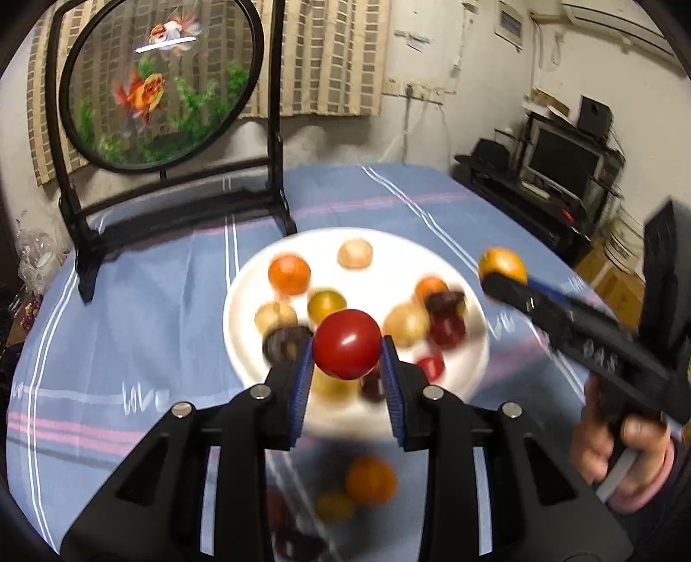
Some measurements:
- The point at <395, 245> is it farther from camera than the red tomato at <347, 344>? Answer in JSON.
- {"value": true}
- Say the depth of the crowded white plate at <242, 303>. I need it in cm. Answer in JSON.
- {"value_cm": 23.8}
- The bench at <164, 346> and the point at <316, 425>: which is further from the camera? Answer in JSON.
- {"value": "bench at <164, 346>"}
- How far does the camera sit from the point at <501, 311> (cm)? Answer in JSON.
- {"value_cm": 27.9}
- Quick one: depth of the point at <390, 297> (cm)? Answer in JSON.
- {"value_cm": 29.2}
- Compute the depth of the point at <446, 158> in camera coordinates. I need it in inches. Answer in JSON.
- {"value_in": 47.5}
